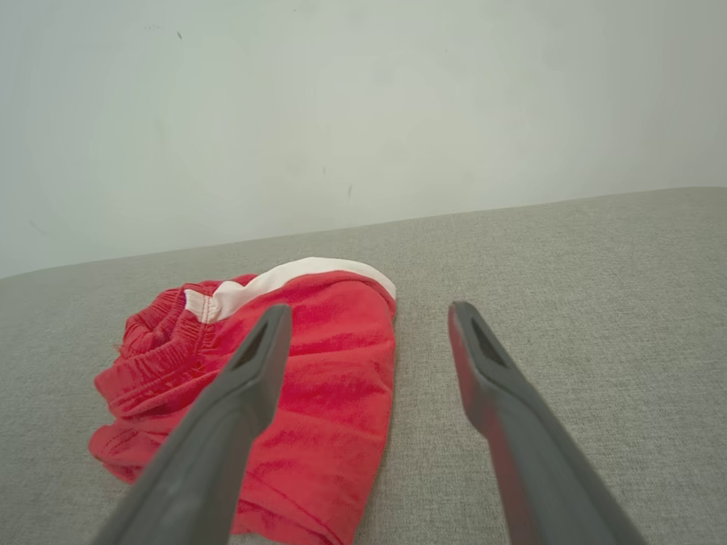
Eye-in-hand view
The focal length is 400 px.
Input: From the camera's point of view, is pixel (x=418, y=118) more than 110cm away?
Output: nope
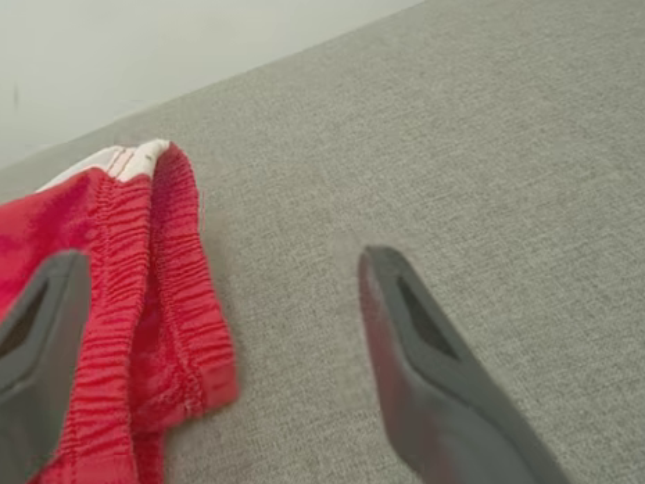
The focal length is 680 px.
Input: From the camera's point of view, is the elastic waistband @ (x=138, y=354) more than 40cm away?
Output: nope
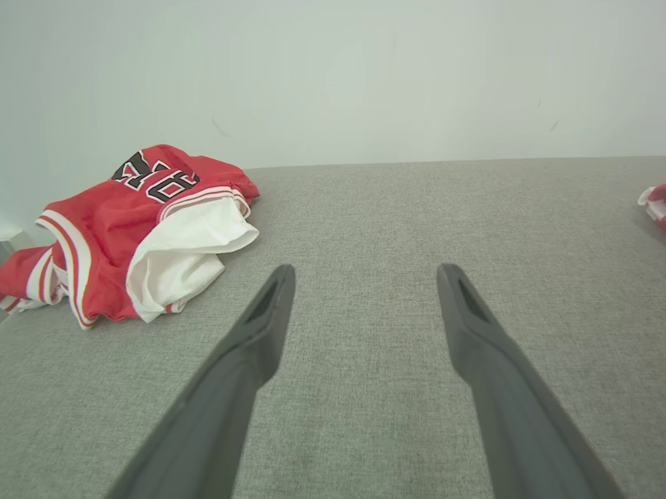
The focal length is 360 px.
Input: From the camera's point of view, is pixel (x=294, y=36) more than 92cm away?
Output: nope
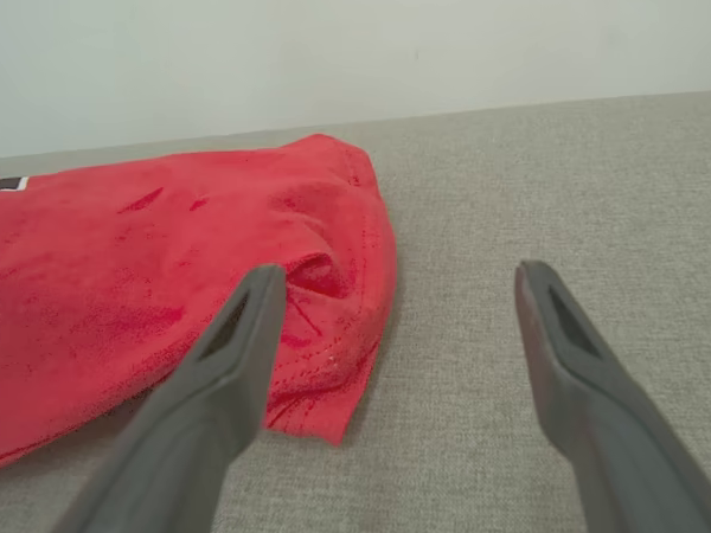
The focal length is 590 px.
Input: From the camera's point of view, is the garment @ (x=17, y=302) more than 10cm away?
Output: yep
